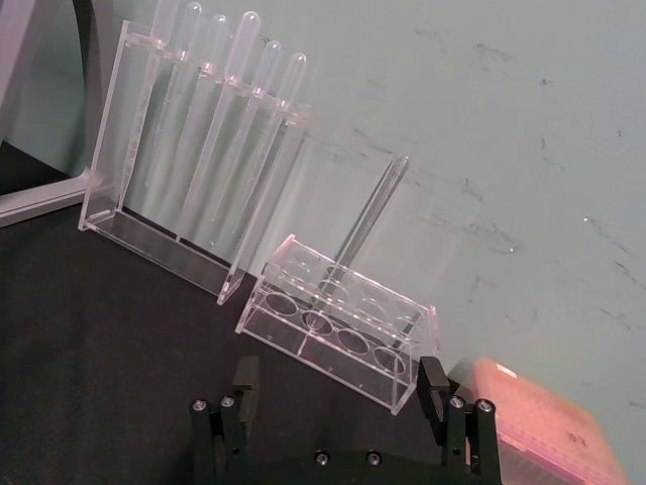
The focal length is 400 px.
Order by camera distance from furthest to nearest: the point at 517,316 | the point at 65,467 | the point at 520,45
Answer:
the point at 517,316 > the point at 520,45 > the point at 65,467

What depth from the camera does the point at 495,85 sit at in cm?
31.9

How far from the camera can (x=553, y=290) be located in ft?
1.19

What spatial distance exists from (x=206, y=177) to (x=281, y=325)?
0.17m

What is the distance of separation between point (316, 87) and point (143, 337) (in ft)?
0.82

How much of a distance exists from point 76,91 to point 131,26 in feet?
0.48

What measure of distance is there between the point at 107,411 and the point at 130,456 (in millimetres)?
32

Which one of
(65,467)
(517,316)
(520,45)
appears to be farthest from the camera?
(517,316)

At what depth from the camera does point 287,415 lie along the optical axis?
288 millimetres

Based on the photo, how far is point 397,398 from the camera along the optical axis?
0.35m

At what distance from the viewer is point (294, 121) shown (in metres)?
0.31

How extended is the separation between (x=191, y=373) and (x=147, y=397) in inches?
1.43

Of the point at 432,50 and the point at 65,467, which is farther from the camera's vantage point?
the point at 432,50

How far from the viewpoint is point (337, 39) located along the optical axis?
0.34 m

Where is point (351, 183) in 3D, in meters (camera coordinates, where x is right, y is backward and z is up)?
(0.029, -0.373, 0.056)

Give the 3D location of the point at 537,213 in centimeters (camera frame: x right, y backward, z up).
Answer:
(18.8, -34.3, 2.5)

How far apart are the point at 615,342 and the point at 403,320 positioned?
0.19m

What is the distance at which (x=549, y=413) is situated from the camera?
0.34 m

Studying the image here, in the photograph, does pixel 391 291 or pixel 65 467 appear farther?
pixel 391 291

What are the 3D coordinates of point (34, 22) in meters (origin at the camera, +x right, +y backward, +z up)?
(-0.196, -0.271, 0.151)

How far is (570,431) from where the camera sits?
12.78 inches

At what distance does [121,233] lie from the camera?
38.0cm

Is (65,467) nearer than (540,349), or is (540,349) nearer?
(65,467)
